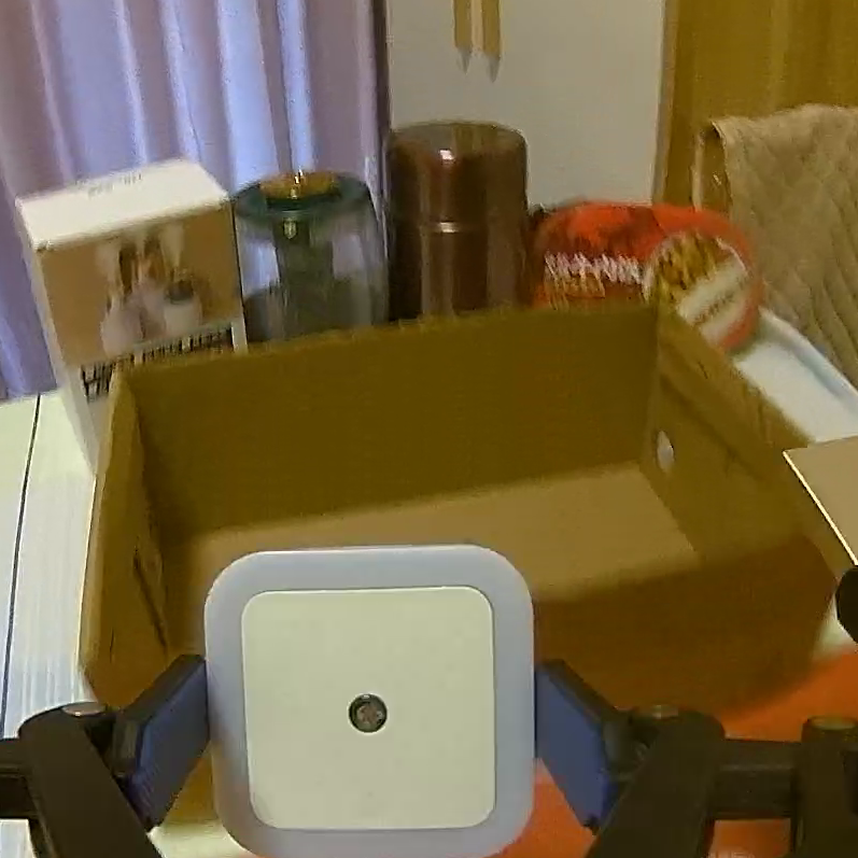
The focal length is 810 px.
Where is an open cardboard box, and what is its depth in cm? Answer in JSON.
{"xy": [395, 440], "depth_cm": 48.4}
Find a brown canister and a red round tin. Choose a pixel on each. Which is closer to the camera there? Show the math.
Brown canister: at (460, 220), depth ~ 55.8 cm
Red round tin: at (664, 268), depth ~ 61.5 cm
Compare the depths: 55.8 < 61.5
Closer: brown canister
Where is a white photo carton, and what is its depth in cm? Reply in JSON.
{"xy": [131, 268], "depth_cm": 47.9}
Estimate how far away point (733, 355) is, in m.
0.651
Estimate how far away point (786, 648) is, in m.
0.348
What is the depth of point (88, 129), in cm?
124.8
